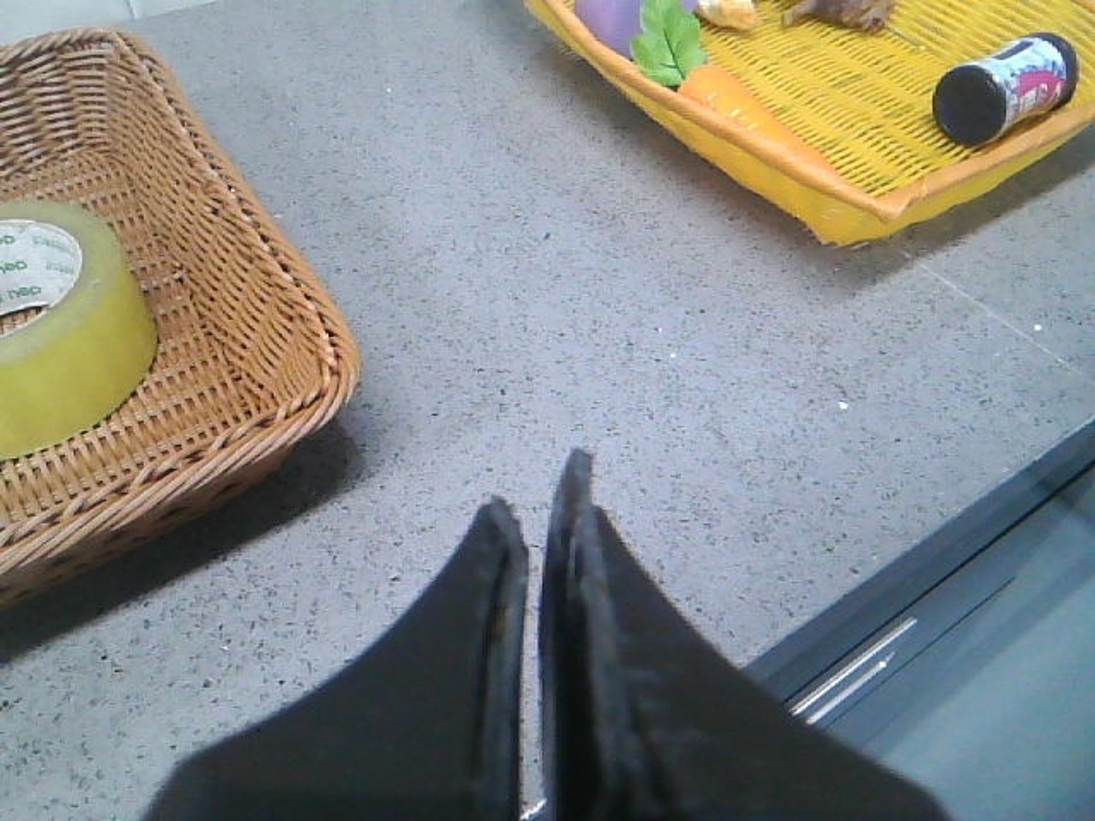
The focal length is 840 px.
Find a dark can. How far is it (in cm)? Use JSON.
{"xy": [1008, 88], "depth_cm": 47.4}
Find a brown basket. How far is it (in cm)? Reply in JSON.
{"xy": [259, 342], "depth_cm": 36.1}
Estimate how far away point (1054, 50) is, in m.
0.49
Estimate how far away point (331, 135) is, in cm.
53.4
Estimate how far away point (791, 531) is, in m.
0.34
